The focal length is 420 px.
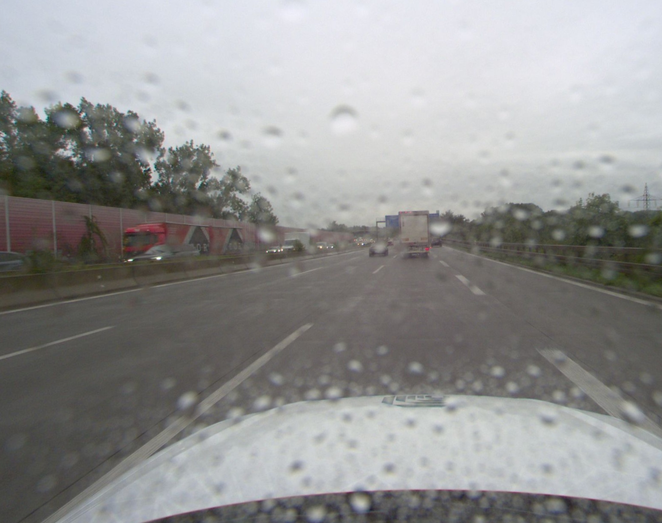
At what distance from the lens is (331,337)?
22.4 ft

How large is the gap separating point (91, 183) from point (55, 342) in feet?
152

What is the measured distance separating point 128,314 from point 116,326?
1568 millimetres

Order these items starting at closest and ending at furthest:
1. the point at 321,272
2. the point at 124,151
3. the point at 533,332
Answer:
1. the point at 533,332
2. the point at 321,272
3. the point at 124,151

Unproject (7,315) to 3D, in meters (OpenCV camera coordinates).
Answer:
(-7.12, 1.17, 11.16)

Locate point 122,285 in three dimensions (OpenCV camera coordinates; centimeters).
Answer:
(-726, 79, 1684)

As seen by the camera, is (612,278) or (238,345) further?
(612,278)

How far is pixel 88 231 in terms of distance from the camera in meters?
44.5

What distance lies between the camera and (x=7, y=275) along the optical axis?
15082 millimetres

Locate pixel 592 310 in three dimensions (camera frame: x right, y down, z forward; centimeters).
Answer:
(530, 101, 764)

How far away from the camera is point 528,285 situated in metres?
12.0

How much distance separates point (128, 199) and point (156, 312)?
160 feet

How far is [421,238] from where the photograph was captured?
1318 inches

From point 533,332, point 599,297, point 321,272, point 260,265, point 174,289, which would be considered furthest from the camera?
point 260,265

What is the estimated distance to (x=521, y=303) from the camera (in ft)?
29.4

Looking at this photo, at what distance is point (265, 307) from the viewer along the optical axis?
10.6 m

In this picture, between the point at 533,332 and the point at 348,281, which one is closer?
the point at 533,332

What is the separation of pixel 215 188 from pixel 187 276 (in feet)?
211

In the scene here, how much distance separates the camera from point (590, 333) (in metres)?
5.85

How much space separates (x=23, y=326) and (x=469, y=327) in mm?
8749

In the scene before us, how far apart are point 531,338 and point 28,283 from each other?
13.4 m

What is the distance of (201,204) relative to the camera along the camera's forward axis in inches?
2728

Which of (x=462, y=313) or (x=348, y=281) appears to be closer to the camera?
(x=462, y=313)
